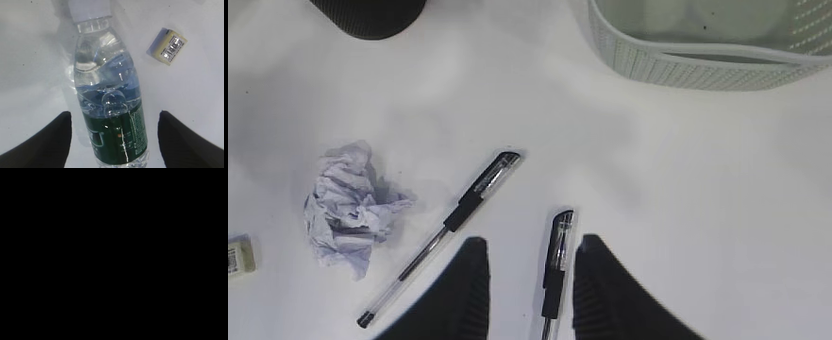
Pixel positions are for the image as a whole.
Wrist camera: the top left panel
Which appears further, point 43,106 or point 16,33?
point 43,106

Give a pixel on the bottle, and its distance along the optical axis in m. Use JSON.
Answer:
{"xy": [108, 91], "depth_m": 0.140}

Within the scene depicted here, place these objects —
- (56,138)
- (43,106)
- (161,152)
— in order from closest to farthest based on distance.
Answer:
(56,138) → (161,152) → (43,106)

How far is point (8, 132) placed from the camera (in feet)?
0.661

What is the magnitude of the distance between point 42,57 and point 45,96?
44mm

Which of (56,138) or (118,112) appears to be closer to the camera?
(56,138)

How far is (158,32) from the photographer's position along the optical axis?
182 mm

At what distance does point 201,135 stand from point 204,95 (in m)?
0.063

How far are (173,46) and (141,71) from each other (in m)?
0.042

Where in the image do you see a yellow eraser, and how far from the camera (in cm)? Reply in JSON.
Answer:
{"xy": [167, 46], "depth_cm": 17.7}

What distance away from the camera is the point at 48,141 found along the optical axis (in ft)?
0.264

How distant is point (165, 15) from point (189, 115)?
5.22 inches

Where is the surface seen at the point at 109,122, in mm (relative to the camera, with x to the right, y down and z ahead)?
(-2, 38, 148)

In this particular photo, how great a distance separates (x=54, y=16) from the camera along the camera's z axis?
0.163m

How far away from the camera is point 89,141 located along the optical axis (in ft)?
0.727

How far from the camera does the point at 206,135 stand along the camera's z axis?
24.6 centimetres

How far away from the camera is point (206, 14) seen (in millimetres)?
182

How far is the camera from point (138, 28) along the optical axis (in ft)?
0.583

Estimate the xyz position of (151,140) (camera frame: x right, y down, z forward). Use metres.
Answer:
(0.053, 0.085, 0.236)
